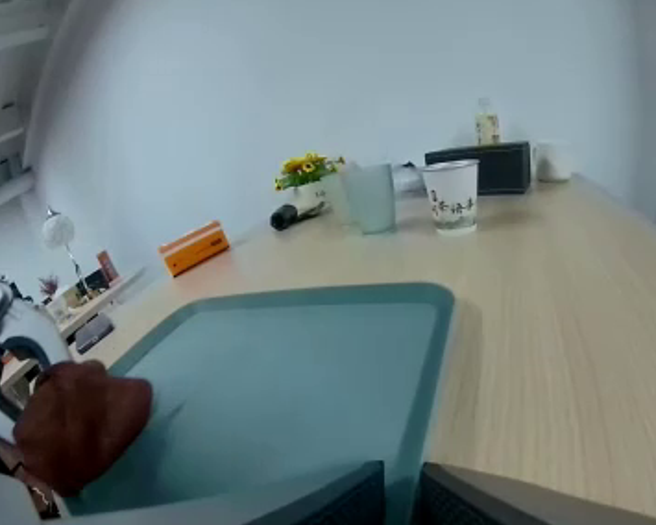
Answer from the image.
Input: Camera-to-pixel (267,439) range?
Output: 0.137 m.
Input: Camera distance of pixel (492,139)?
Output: 0.637 m.
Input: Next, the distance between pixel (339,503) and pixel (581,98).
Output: 0.970 m.
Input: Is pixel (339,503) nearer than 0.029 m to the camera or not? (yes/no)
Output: No.
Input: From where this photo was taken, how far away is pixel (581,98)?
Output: 0.533 m.
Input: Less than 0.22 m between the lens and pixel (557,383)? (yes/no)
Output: Yes.
